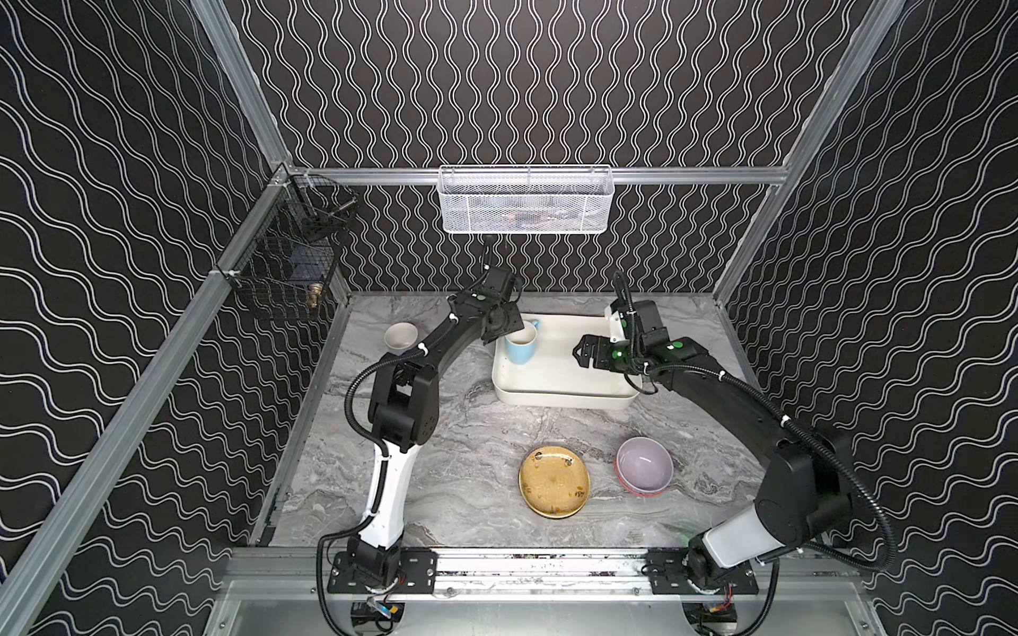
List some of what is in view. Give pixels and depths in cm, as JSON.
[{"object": "red patterned bowl", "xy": [626, 486], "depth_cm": 80.3}, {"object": "lavender bowl", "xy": [644, 465], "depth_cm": 85.7}, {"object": "aluminium frame corner post", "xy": [264, 121], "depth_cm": 83.6}, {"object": "yellow round plate", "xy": [554, 482], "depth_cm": 84.7}]
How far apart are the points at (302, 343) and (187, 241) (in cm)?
41.4
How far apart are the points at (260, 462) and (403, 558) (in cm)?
38.8
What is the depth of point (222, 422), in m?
0.75
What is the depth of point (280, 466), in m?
0.94
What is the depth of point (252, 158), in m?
0.85
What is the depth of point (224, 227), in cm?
76.3
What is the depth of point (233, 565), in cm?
78.1
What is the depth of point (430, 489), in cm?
86.2
